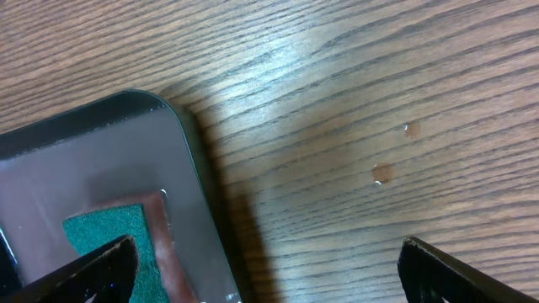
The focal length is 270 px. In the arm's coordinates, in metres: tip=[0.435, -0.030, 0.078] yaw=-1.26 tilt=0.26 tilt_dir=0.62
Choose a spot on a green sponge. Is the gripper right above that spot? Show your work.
Green sponge: at (93, 228)
Where the gripper would land: (277, 180)
Gap right in the picture ≈ -0.119 m
Gap up in the picture ≈ -0.031 m
Picture right, in the arm's axes = (cos(yaw), sin(yaw)) = (cos(-1.26), sin(-1.26)) = (0.306, -0.952)
Picture up, in the arm's axes = (-sin(yaw), cos(yaw)) = (0.952, 0.306)
Move = gap right · picture right + gap up · picture up = -0.119 · (0.306, -0.952) + (-0.031) · (0.952, 0.306) = (-0.066, 0.104) m
Goal = tip + move = (0.435, -0.030) + (-0.066, 0.104) = (0.369, 0.074) m
Distance to move = √((-0.066)² + 0.104²) = 0.123 m
Lined up (within 0.02 m)? 0.123 ≥ 0.02, so no
